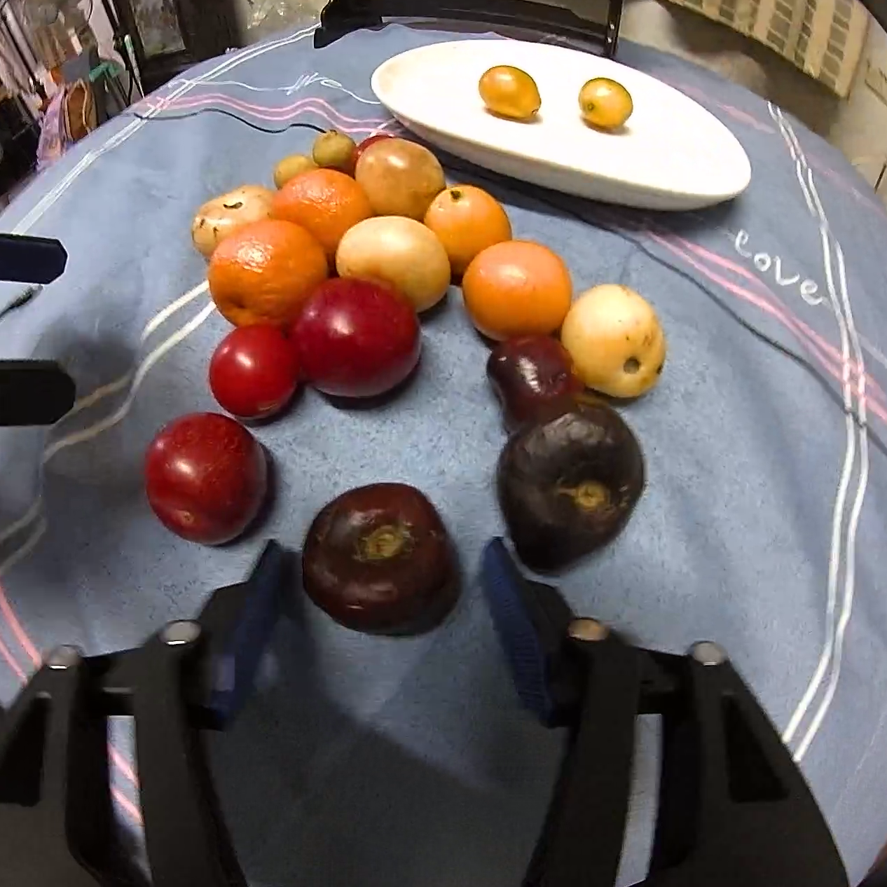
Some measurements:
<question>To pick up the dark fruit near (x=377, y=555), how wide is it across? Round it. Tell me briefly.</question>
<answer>The dark fruit near (x=377, y=555) is roughly 4 centimetres across.</answer>
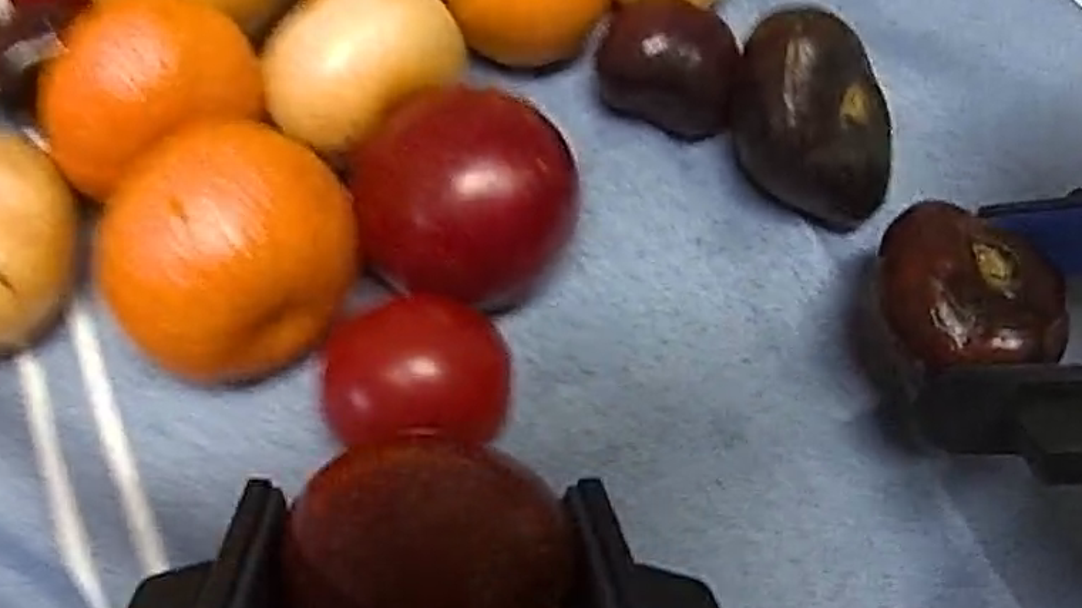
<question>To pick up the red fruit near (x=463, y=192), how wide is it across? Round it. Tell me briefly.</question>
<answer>The red fruit near (x=463, y=192) is roughly 4 centimetres across.</answer>
